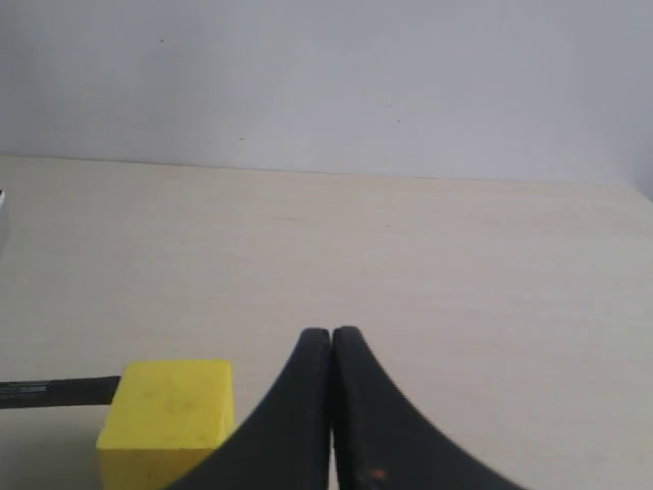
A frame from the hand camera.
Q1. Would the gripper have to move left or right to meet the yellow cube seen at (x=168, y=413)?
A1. Left.

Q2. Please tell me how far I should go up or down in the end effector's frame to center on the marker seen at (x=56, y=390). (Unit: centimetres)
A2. Down 9.1 cm.

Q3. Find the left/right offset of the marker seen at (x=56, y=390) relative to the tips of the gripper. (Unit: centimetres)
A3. Left 13.3 cm.

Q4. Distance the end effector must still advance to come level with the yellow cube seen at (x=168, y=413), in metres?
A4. ~0.087 m.

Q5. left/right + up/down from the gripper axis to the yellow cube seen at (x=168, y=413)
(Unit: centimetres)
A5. Left 7.2 cm, down 8.8 cm.

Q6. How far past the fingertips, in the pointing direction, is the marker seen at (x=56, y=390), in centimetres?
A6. ~10.7 cm.

